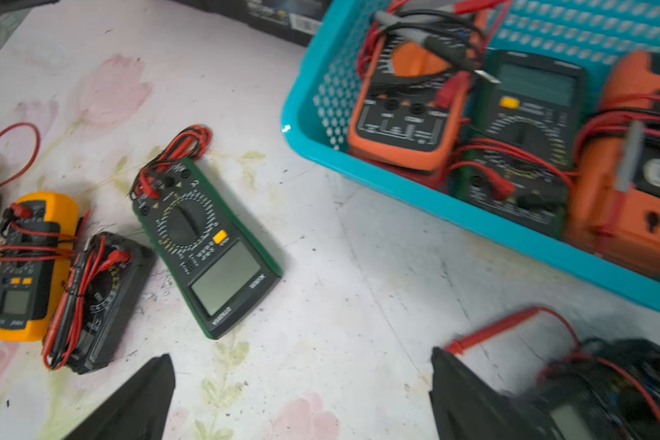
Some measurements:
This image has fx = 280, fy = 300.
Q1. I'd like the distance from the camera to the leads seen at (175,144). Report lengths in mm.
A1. 338 mm

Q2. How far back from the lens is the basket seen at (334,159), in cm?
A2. 19.5 cm

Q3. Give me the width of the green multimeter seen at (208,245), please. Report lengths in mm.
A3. 80 mm

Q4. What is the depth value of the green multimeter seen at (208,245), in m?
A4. 0.279 m

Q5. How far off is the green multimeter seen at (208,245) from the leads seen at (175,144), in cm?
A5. 13.3 cm

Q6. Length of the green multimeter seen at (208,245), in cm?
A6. 15.5 cm

